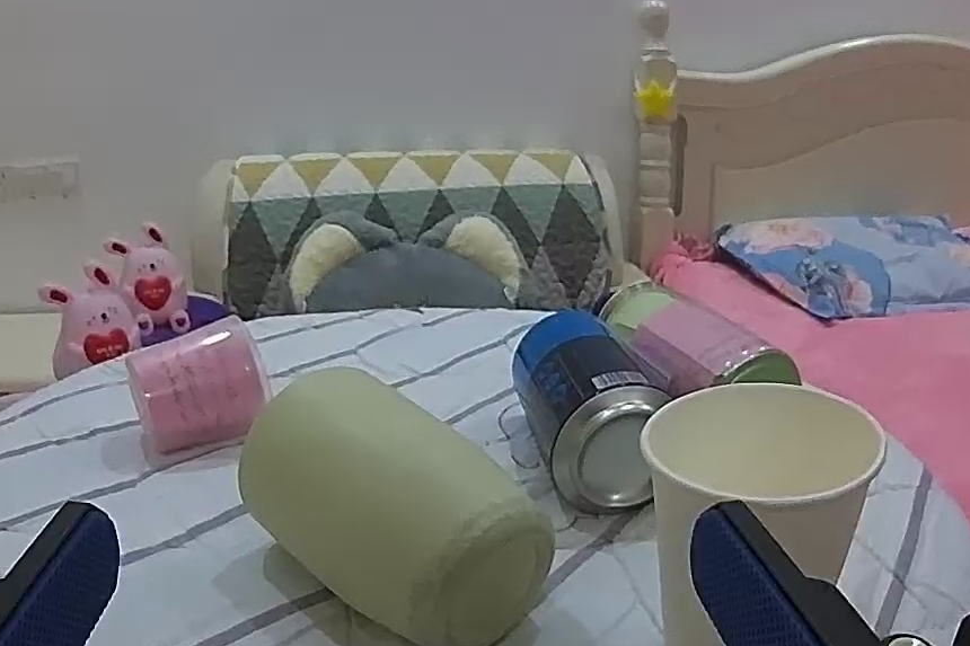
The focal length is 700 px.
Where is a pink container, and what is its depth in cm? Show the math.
Position in the image: (196, 383)
Endpoints: (134, 403), (267, 371)
Size in the image = √((267 - 134)² + (403 - 371)²) = 137 px
Actual size ≈ 7.1 cm
Distance from the camera = focal length · actual size / size in the image = 700 · 7.1 / 137 = 36.3 cm
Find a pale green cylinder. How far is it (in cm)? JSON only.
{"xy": [394, 513], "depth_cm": 20.8}
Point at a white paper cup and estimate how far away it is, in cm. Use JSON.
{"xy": [769, 456], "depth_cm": 19.8}
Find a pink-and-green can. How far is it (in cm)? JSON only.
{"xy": [710, 344], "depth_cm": 32.3}
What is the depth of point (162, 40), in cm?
124.0
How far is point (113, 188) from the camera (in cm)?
133.8
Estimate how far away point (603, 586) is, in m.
0.240
